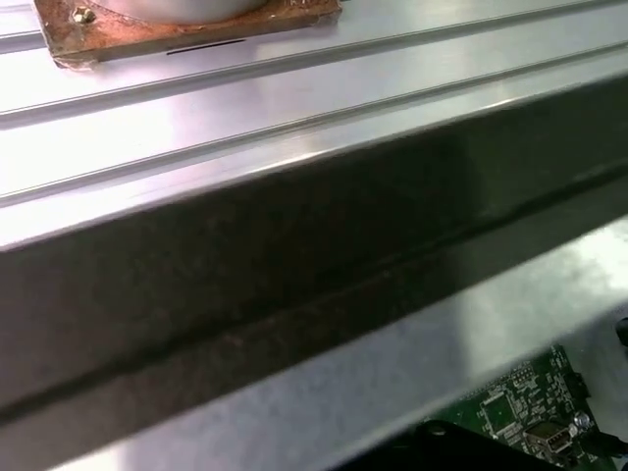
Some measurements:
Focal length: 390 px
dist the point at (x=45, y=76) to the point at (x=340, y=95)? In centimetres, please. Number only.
15.1
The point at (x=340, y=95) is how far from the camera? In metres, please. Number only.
0.224
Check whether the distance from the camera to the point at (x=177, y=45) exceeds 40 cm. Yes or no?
no
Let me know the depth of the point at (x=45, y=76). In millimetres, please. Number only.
187
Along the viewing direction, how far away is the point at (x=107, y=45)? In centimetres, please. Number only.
19.0
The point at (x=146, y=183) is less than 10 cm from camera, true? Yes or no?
no
